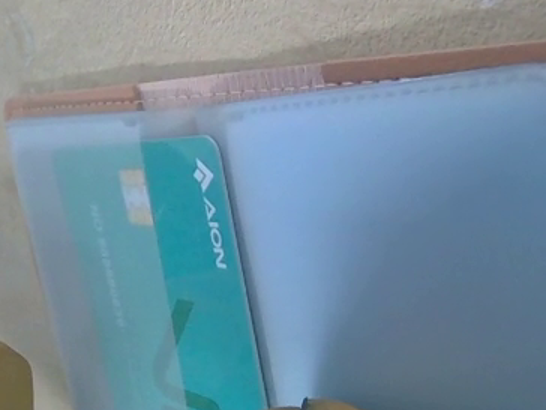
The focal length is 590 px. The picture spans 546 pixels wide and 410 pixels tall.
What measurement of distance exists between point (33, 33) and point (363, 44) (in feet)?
0.308

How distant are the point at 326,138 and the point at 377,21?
18 mm

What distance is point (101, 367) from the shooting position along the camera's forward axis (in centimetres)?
14.2

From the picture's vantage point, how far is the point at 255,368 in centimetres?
10.7

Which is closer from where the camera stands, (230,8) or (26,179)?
(230,8)

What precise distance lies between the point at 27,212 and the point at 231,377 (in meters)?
0.068

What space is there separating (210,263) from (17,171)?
6.4cm

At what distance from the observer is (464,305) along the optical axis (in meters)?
0.077

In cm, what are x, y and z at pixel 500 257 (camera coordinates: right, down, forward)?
(2.8, 0.7, 7.2)

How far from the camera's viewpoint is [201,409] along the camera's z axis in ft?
0.391

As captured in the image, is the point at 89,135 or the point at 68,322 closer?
the point at 89,135

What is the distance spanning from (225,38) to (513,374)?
7.0 cm

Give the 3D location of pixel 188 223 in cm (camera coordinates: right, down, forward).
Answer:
(-1.5, 0.3, 10.6)

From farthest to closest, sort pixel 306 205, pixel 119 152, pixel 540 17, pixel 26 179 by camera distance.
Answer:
pixel 26 179 → pixel 119 152 → pixel 306 205 → pixel 540 17

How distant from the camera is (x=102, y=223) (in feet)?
0.404

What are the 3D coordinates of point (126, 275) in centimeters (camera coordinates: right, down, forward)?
(-3.0, 1.5, 12.3)

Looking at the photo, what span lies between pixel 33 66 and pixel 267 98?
83mm

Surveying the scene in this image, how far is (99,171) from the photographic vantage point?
11.9cm

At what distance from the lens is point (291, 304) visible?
0.098 m

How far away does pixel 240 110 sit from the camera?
95mm

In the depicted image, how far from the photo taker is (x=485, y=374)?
0.078 m

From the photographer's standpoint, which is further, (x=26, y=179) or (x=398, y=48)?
(x=26, y=179)

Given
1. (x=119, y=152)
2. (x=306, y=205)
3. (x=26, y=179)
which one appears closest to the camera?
(x=306, y=205)
